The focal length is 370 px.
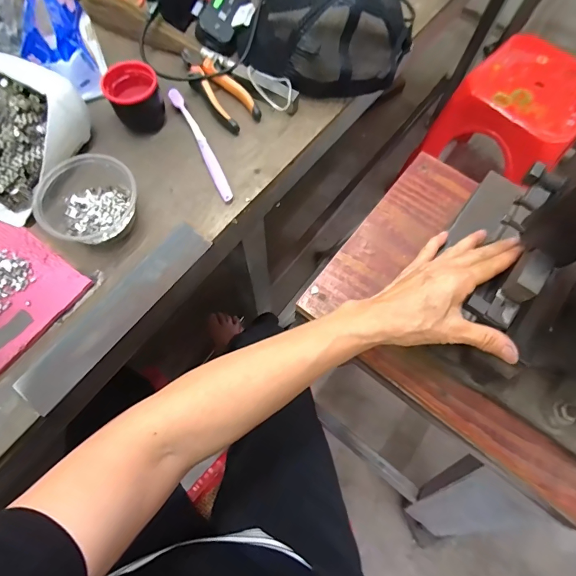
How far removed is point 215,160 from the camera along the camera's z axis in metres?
0.478

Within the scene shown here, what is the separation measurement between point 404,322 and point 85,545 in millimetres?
279

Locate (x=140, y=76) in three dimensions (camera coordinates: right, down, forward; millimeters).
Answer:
(-188, -269, 472)

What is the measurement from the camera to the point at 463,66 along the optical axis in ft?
3.762

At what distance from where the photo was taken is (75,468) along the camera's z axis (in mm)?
257

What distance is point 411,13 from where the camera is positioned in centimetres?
57.4

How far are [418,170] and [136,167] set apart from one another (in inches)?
15.10

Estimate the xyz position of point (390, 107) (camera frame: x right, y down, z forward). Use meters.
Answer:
(0.389, -0.687, 1.410)

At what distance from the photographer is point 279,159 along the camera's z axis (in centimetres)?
48.9

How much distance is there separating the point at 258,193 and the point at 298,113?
0.134 meters

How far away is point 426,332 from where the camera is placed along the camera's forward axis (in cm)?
32.0

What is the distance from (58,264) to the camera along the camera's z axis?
41.6 cm

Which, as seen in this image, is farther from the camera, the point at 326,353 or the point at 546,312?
the point at 546,312

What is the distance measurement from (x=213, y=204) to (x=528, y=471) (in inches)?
18.23

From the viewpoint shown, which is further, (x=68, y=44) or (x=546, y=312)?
(x=68, y=44)

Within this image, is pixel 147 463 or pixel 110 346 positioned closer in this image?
pixel 147 463

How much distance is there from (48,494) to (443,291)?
0.328m

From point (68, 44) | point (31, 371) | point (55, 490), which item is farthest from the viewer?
point (68, 44)

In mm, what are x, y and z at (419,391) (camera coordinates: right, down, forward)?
(151, 119, 426)

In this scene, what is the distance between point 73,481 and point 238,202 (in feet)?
1.077

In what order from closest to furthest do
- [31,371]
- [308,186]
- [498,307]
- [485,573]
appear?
1. [498,307]
2. [31,371]
3. [485,573]
4. [308,186]

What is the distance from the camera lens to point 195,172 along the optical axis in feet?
1.561

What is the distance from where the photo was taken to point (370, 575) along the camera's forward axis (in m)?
0.910
